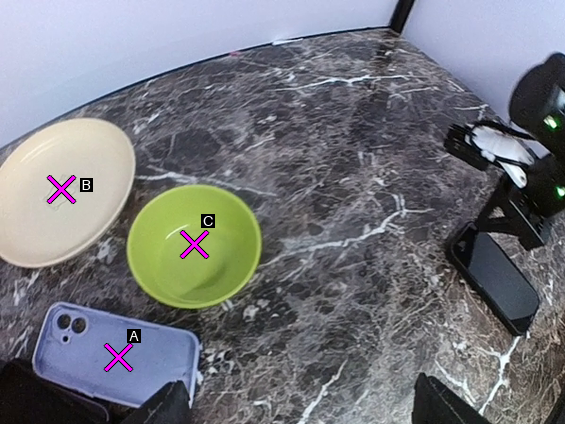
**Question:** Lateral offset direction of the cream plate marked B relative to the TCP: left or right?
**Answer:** left

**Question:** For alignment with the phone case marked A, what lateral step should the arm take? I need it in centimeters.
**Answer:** left: 15.7 cm

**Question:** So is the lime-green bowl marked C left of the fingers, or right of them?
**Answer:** left

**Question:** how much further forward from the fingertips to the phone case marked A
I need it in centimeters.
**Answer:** 11.0 cm

